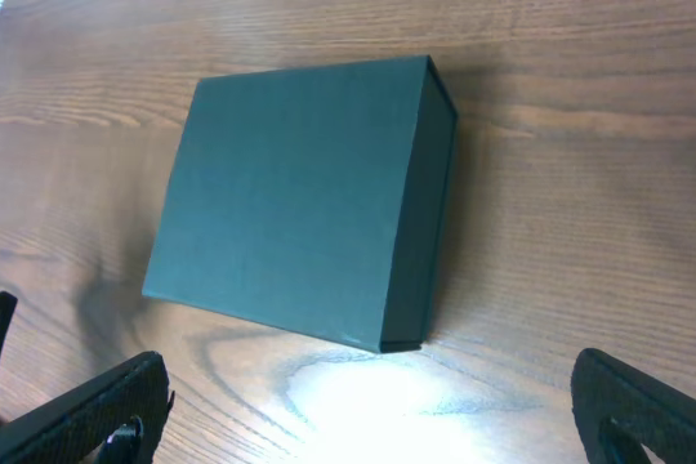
[request] Quick sanity check: is the container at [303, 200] closer than 0.15 metres to the end effector tips?
a. No
b. Yes
[reply] a
